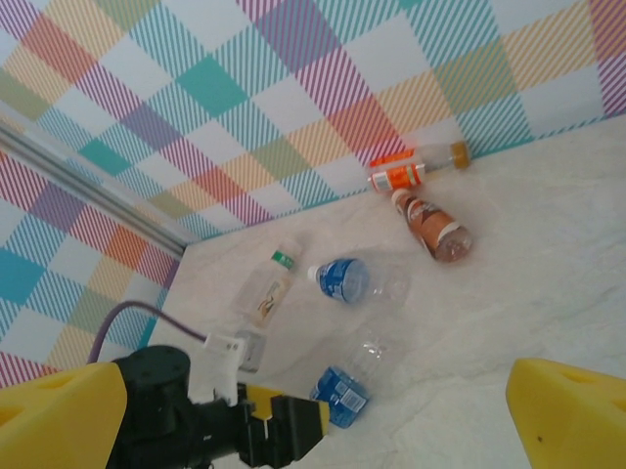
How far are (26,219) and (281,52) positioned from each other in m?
0.64

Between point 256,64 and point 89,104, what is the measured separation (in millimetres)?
341

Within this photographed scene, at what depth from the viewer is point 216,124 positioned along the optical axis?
672 millimetres

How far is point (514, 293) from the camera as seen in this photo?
459 mm

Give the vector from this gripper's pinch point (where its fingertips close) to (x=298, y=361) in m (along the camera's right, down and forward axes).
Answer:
(-0.016, 0.159, 0.503)

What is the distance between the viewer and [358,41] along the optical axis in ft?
1.65

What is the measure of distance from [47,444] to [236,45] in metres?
0.56

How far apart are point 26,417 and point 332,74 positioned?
0.56m

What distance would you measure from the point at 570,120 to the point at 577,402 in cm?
60.1

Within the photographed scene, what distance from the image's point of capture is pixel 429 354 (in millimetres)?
479

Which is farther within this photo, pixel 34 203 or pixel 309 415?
pixel 34 203

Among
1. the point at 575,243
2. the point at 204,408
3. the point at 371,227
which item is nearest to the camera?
the point at 204,408

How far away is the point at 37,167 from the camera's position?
32.22 inches

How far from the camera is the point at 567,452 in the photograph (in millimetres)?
73

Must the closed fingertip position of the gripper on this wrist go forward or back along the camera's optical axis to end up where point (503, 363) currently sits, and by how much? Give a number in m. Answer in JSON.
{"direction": "forward", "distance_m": 0.331}

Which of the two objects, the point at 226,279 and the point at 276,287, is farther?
the point at 226,279

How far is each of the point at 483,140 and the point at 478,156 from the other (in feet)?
0.11

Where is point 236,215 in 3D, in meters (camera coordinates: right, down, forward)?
(-0.168, -0.048, 0.898)

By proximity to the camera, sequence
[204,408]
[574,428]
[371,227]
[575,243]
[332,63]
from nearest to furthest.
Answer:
[574,428]
[204,408]
[575,243]
[332,63]
[371,227]

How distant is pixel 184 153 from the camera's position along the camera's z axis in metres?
0.75

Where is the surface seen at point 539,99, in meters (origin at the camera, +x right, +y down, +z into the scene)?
(0.317, -0.188, 0.522)

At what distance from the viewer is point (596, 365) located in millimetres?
374

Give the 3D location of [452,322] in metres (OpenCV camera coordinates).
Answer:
(0.182, 0.110, 0.483)

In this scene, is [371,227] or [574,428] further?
[371,227]

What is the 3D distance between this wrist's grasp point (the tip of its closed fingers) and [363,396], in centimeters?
41.7

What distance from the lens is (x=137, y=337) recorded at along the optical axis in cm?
92.7

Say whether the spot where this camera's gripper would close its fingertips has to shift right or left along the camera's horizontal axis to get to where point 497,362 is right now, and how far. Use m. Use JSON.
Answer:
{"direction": "right", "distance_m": 0.211}
